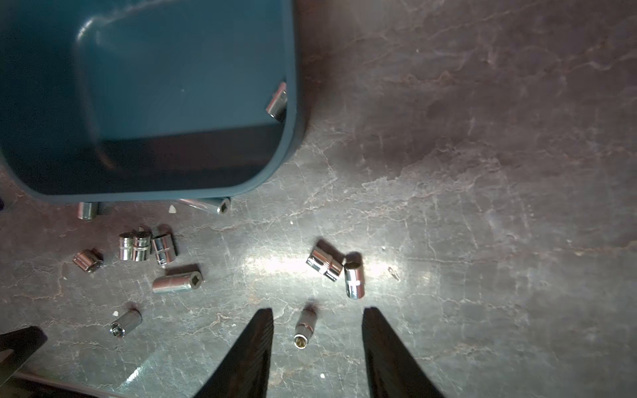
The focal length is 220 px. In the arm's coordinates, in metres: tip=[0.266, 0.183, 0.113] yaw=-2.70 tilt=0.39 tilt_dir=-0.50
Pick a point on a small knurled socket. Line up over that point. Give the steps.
Small knurled socket: pixel (321, 261)
Going straight down, the gripper lands at: (343, 238)
Offset right in the picture ≈ -0.016 m
Offset up in the picture ≈ -0.016 m
Picture right, in the arm's axes = (cos(yaw), sin(yaw)) = (cos(-2.70), sin(-2.70)) = (-0.904, -0.427)
Picture up, in the arm's axes = (-sin(yaw), cos(yaw)) = (0.427, -0.904)
Move = offset right * picture right + offset up * picture up = -0.016 * (-0.904, -0.427) + (-0.016) * (0.427, -0.904) = (0.008, 0.021) m
Target = tip + move = (0.266, 0.183) + (0.008, 0.021) = (0.274, 0.204) m
Length of the move = sqrt(0.008^2 + 0.021^2) = 0.022 m
Already lined up (within 0.02 m)? 0.022 >= 0.02, so no
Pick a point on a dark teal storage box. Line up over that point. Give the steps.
Dark teal storage box: pixel (140, 86)
Going straight down, the gripper lands at: (343, 238)
Offset right in the picture ≈ -0.191 m
Offset up in the picture ≈ 0.126 m
Picture right, in the arm's axes = (cos(yaw), sin(yaw)) = (cos(-2.70), sin(-2.70)) = (-0.904, -0.427)
Picture up, in the arm's axes = (-sin(yaw), cos(yaw)) = (0.427, -0.904)
Move = offset right * picture right + offset up * picture up = -0.191 * (-0.904, -0.427) + 0.126 * (0.427, -0.904) = (0.226, -0.032) m
Target = tip + move = (0.266, 0.183) + (0.226, -0.032) = (0.492, 0.151) m
Length of the move = sqrt(0.226^2 + (-0.032)^2) = 0.228 m
Already lined up (within 0.02 m)? 0.228 >= 0.02, so no
